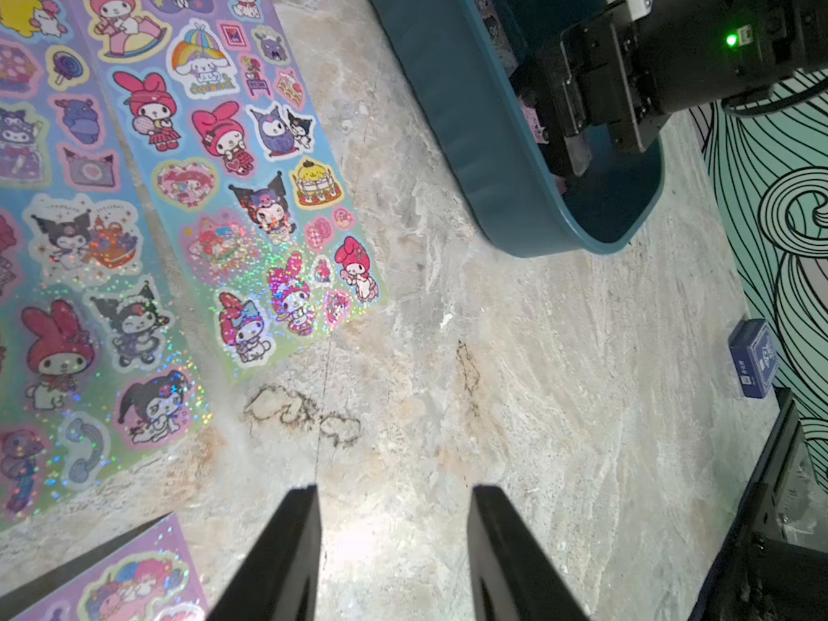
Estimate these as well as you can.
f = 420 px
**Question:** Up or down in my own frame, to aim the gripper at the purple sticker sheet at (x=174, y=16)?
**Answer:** up

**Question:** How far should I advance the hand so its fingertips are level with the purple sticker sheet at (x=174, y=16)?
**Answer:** approximately 143mm

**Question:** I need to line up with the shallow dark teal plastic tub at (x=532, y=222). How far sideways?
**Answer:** 78mm to the right

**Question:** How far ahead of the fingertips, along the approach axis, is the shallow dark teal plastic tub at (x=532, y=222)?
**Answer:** approximately 158mm

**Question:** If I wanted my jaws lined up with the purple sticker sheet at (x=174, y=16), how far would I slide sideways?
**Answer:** 95mm to the left

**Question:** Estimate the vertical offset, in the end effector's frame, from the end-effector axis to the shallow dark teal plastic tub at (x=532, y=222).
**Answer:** 3mm up

